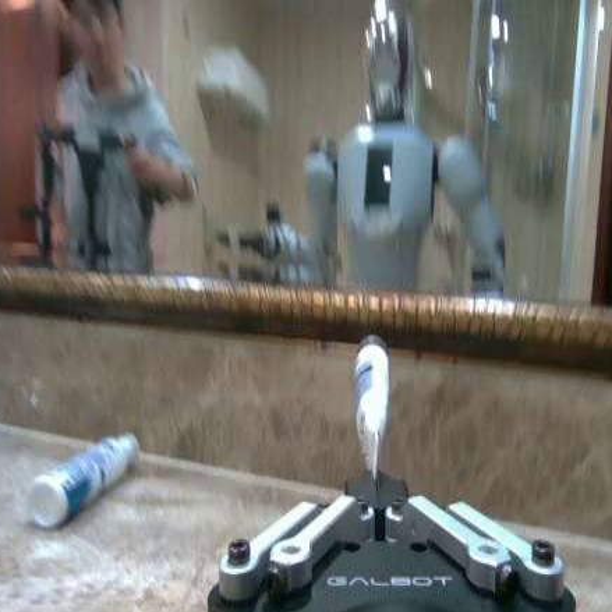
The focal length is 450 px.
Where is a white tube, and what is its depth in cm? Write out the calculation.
Pixel: (63, 491)
Endpoints: (29, 515), (138, 442)
Size in pixels = √((138 − 29)² + (515 − 442)²) = 131 px
Real size ≈ 13.4 cm
Distance = focal length × real size ÷ size in pixels = 450 × 13.4 ÷ 131 = 46.0 cm
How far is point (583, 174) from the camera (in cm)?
169.1
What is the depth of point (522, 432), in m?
0.46
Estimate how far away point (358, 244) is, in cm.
125.4
